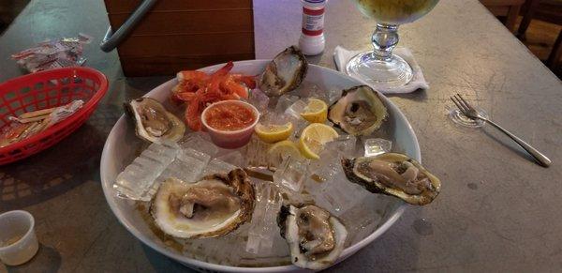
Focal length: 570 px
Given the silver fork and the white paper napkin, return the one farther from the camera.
The white paper napkin.

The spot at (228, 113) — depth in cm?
59.7 cm.

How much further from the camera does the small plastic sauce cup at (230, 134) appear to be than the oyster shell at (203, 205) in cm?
8.4 cm.

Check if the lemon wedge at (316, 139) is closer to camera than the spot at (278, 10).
Yep.

